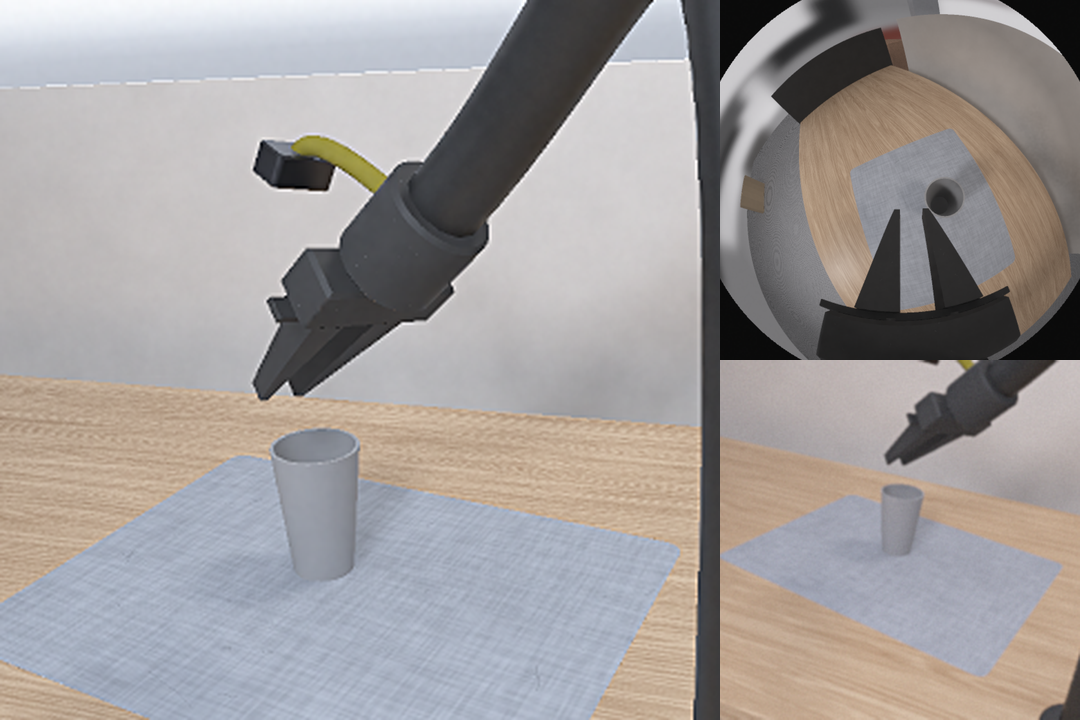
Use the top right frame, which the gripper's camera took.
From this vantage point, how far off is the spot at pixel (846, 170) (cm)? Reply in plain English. The spot at pixel (846, 170) lies at roughly 40.4 cm from the camera.
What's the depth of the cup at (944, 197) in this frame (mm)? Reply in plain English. In this image, the depth of the cup at (944, 197) is roughly 304 mm.
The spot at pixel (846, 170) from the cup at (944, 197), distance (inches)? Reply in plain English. A straight line from the spot at pixel (846, 170) to the cup at (944, 197) would be 12.5 in long.
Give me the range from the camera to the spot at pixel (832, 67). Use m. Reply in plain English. The estimated depth of the spot at pixel (832, 67) from the camera is 0.491 m.
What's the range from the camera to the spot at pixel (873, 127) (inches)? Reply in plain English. In this image, the depth of the spot at pixel (873, 127) is roughly 17.5 in.
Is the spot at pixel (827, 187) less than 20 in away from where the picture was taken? Yes.
